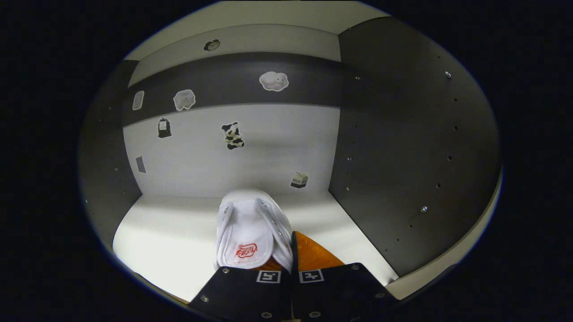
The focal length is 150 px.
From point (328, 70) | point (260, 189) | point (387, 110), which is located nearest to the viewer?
point (387, 110)

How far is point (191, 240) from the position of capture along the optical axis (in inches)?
6.62

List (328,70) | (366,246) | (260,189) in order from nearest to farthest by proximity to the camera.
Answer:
(366,246), (328,70), (260,189)

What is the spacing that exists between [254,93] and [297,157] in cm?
16.3

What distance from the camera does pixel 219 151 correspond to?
0.823 feet

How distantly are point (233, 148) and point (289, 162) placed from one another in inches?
4.53

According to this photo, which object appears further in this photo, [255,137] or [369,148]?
[255,137]

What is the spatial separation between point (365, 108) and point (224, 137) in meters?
0.250

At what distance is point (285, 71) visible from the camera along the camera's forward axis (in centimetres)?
20.6

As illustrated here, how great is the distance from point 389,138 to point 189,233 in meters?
0.359

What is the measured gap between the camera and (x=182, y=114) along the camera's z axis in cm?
19.8

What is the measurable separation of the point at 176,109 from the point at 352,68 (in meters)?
0.337

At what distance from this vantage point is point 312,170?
12.33 inches

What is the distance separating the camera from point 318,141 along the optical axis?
0.284m

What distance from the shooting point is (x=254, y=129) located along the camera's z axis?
24.7 centimetres

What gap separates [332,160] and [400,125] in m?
0.194

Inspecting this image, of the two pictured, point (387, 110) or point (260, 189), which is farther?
point (260, 189)

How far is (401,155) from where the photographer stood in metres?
0.133

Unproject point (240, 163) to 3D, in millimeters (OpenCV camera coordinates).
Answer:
(-92, -3, 272)

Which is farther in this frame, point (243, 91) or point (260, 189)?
point (260, 189)

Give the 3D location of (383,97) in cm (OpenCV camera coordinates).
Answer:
(13.2, -10.4, 14.3)

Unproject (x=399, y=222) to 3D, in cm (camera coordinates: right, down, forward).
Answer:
(14.6, 8.7, 12.8)

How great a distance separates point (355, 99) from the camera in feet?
0.677
